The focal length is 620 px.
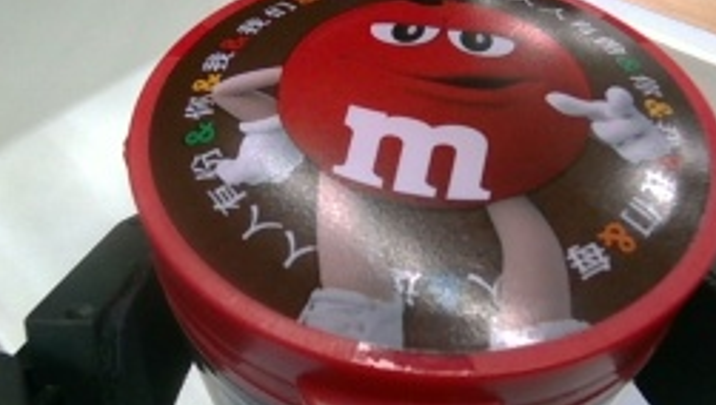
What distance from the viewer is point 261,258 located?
0.061 m

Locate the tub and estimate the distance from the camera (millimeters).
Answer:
(426, 169), 68 millimeters

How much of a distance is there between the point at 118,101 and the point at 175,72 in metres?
0.266

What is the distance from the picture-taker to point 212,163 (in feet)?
0.226

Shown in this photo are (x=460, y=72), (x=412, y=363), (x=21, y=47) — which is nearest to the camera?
(x=412, y=363)

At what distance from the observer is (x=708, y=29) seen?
376mm

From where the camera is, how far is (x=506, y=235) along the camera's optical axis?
0.210 ft

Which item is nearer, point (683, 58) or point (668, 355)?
point (668, 355)

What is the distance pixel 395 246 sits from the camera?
6.2 cm

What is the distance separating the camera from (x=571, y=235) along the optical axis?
0.211ft

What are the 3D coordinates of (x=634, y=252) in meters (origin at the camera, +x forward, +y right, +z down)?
(0.063, 0.029, 0.005)

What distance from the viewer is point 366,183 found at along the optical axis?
0.220 feet

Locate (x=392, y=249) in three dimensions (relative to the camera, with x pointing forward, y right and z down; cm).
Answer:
(6.2, 0.3, 0.5)

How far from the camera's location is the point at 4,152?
0.302m

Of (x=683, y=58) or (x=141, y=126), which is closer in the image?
(x=141, y=126)

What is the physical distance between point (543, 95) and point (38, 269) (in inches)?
9.50

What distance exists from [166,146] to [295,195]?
0.017 m

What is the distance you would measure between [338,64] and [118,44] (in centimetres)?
27.9
